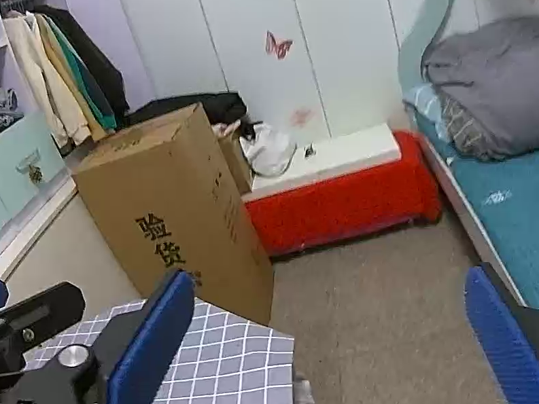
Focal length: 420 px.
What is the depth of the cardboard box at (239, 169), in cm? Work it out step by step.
Physical size ≈ 24.8 cm
Endpoints: (227, 136), (248, 191)
Apparent size = √((248 − 227)² + (191 − 136)²) = 59 px
Distance = focal length × physical size / apparent size = 420 × 24.8 / 59 = 176.5 cm
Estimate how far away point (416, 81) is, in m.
1.859
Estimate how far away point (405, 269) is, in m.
1.617
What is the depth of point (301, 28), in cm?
176.7
